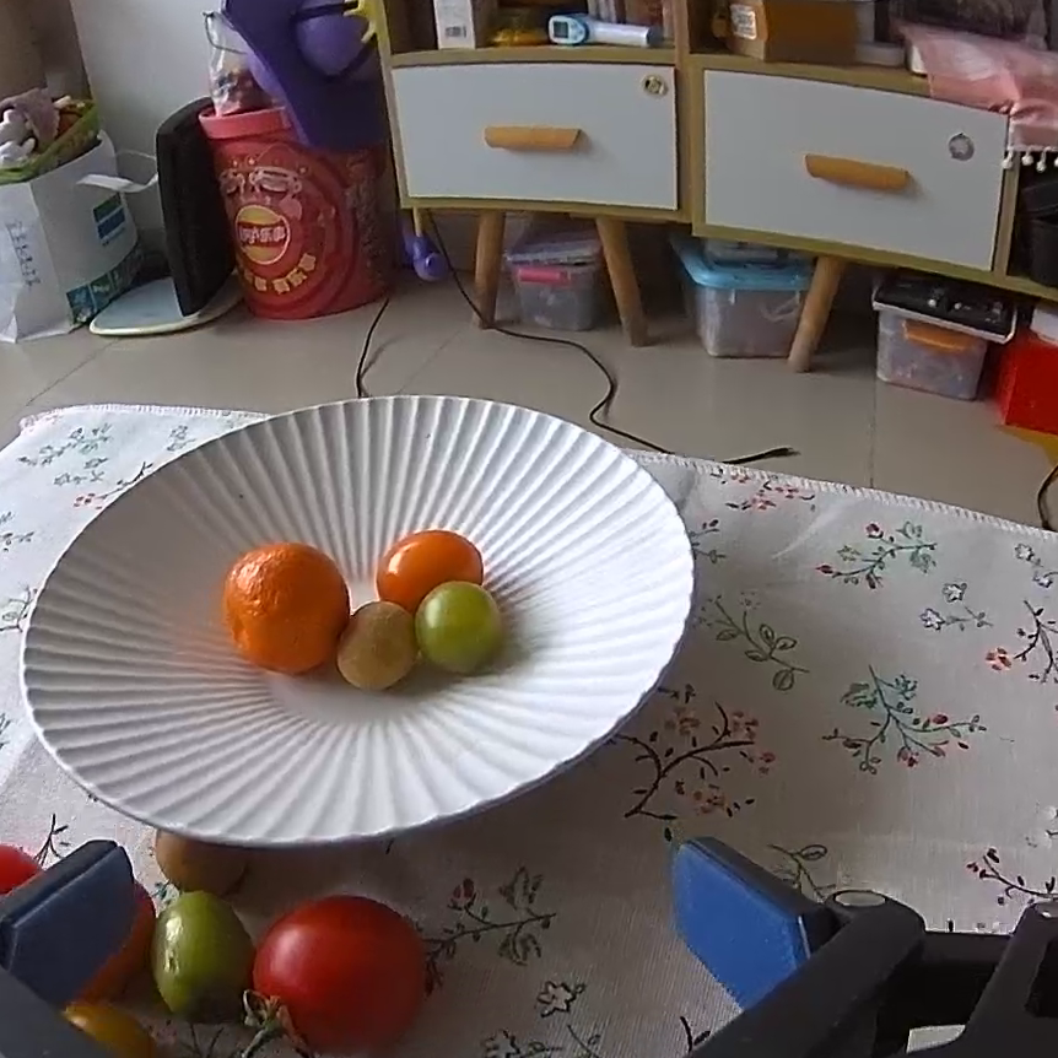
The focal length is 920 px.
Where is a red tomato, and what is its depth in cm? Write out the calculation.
Location: (345, 959)
Endpoints: (253, 974), (424, 974)
Apparent size = 424 - 253 = 171 px
Actual size: about 3.8 cm
Distance = focal length * actual size / apparent size = 920 * 3.8 / 171 = 20.4 cm
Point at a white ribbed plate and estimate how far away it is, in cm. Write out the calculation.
Location: (181, 737)
Endpoints: (26, 696), (688, 543)
Apparent size = sqrt((688 - 26)^2 + (696 - 543)^2) = 679 px
Actual size: about 20.0 cm
Distance = focal length * actual size / apparent size = 920 * 20.0 / 679 = 27.1 cm
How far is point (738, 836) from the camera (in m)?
0.235
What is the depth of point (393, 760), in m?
0.243
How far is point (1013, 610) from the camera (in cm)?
27.9
